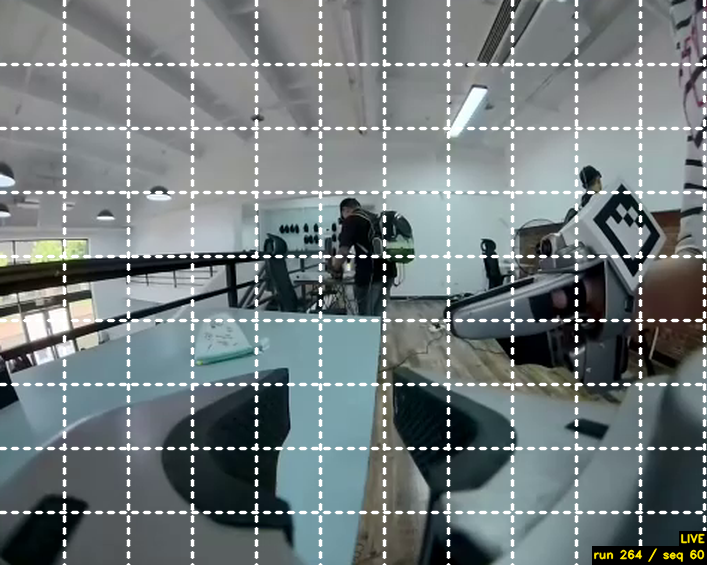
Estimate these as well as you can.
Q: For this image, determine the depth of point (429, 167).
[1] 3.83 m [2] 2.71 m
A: 1
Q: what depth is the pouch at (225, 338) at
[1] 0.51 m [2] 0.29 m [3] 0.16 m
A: 1
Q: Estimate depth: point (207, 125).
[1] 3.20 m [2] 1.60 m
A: 1
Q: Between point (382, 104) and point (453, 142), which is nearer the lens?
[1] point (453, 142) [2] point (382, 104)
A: 2
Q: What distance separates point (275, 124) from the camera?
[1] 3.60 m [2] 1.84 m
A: 1
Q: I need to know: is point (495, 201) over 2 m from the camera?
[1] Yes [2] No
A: 1
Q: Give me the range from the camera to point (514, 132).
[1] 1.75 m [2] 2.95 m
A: 2
